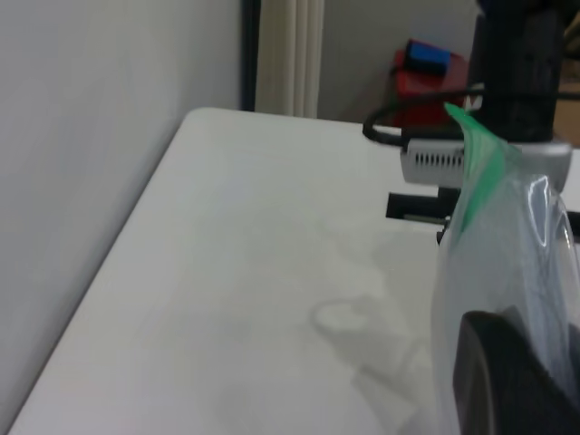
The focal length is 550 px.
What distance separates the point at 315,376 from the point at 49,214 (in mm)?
240

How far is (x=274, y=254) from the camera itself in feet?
1.812

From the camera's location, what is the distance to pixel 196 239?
0.564 m

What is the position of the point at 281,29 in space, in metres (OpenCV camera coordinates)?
(-0.029, -0.384, 1.098)

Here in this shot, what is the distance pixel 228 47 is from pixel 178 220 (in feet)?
1.555

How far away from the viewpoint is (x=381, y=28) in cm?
161.8

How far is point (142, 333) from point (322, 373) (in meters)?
0.152

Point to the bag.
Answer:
[517, 245]

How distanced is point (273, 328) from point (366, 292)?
98mm

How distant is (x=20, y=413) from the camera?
1.295ft

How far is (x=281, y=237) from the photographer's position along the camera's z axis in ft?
1.876

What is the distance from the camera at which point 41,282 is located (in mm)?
425

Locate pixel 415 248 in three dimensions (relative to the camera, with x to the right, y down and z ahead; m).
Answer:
(0.123, 0.025, 0.571)

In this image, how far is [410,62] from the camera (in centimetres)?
162.4

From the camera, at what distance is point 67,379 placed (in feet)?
1.384

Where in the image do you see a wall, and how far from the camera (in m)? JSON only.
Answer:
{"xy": [82, 180], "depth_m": 0.472}

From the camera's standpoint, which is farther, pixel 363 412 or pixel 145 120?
pixel 145 120

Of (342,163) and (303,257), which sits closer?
(303,257)

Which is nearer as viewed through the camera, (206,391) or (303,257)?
(206,391)
